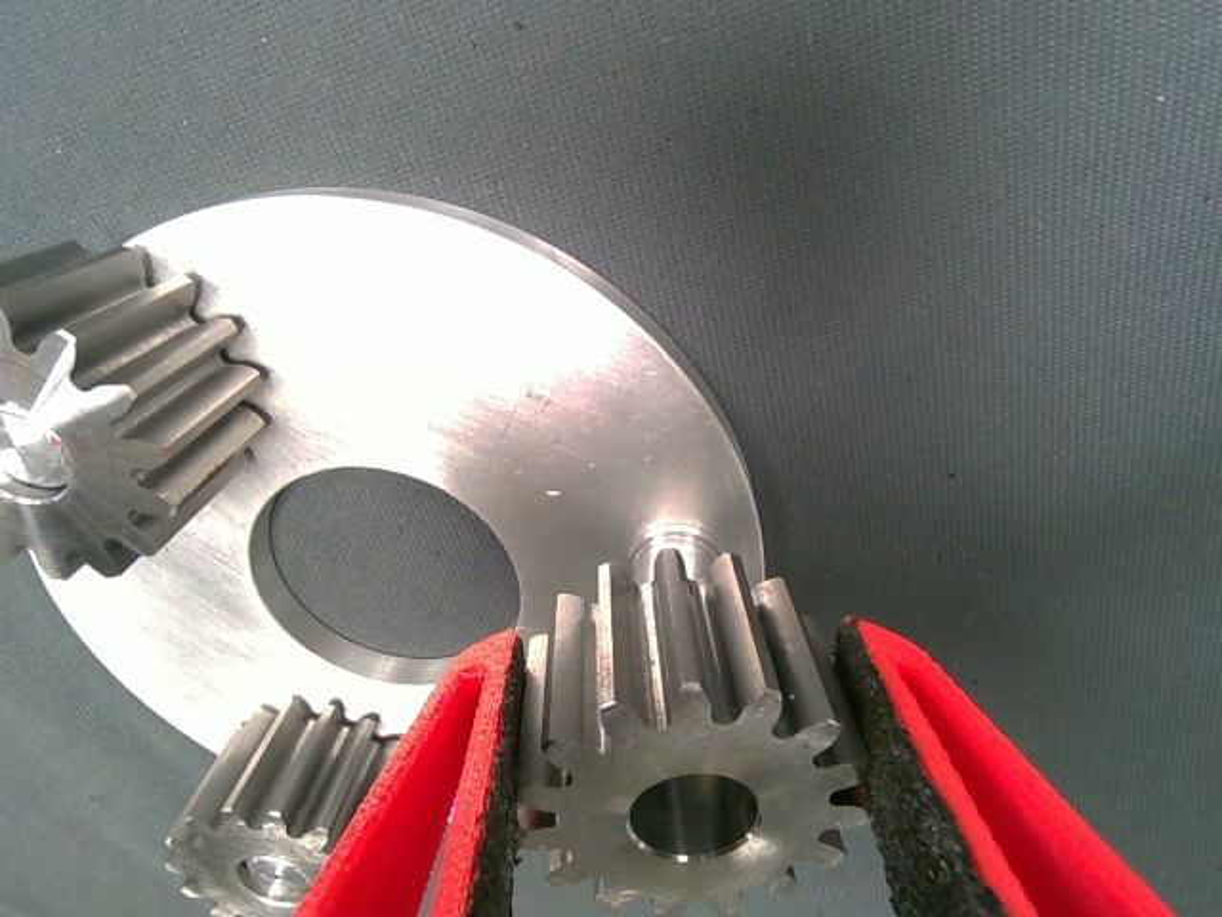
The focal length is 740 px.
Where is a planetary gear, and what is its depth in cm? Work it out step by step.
Position in the image: (680, 721)
Edges: (521, 788), (821, 687)
Apparent span = √((821 - 521)² + (788 - 687)²) = 317 px
Physical span ≈ 3.5 cm
Depth = focal length · physical span / apparent span = 740 · 3.5 / 317 = 8.2 cm
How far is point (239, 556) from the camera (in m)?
0.137
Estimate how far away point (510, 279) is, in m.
0.107
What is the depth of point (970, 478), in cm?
12.4
